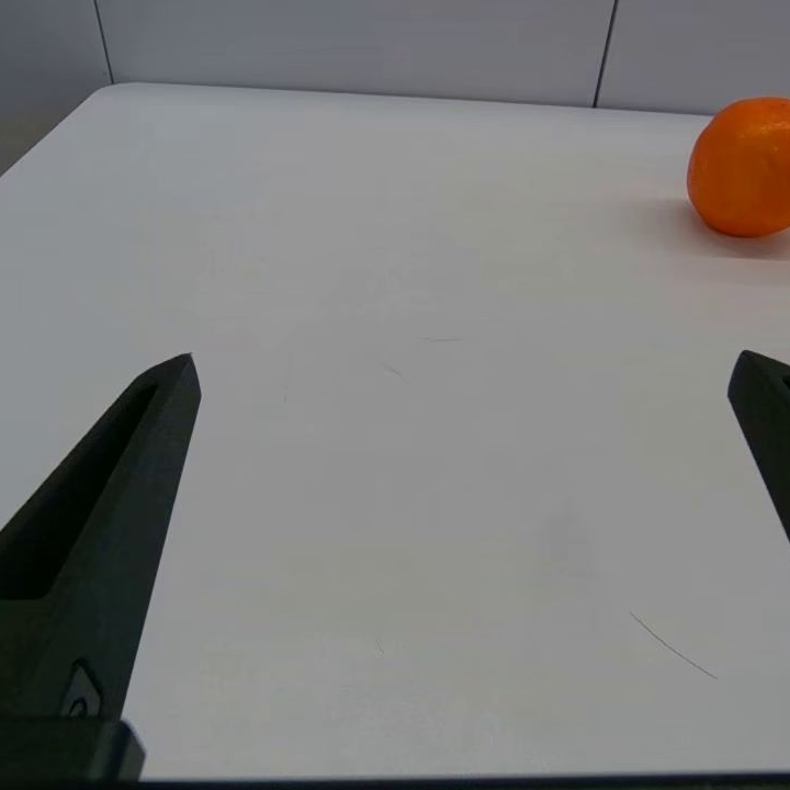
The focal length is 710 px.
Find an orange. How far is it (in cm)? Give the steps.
Position in the image: (764, 149)
Opposite edges: (742, 236), (777, 97)
Apparent span = √((777 − 742)² + (236 − 97)²) = 143 px
True span ≈ 7.7 cm
Depth = focal length × true span / apparent span = 710 × 7.7 / 143 = 38.2 cm
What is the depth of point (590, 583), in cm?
23.4
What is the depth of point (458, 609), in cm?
22.5
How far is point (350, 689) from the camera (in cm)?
20.3
